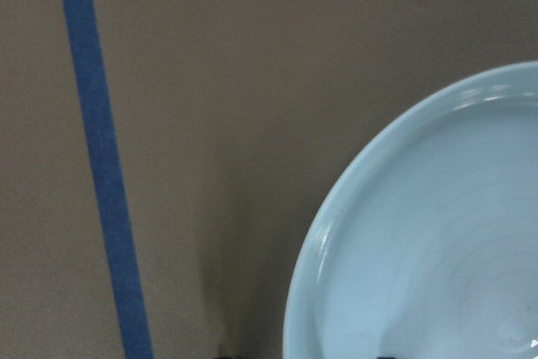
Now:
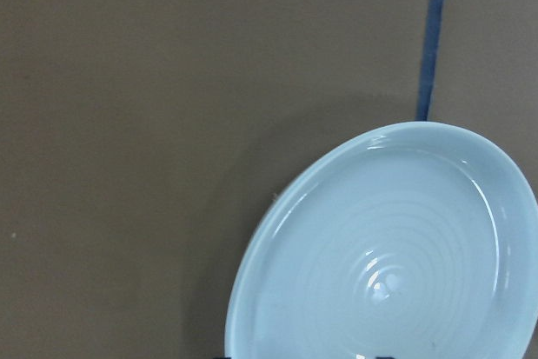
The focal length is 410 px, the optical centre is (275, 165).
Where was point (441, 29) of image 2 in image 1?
out of view
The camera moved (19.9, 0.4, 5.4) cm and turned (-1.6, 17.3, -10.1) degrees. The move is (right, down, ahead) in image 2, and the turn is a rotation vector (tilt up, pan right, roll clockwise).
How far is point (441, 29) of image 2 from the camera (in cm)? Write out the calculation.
Same point in image 1: out of view, so can't triangulate
Estimated depth ≈ 21.7 cm
